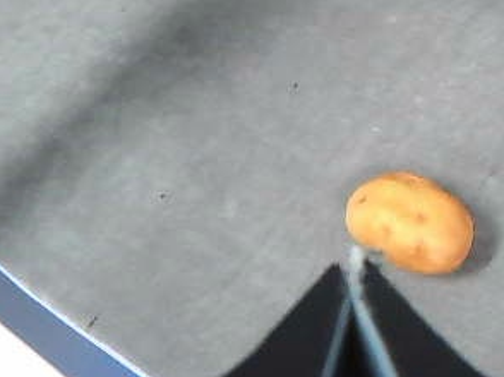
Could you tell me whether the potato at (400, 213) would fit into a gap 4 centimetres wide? No
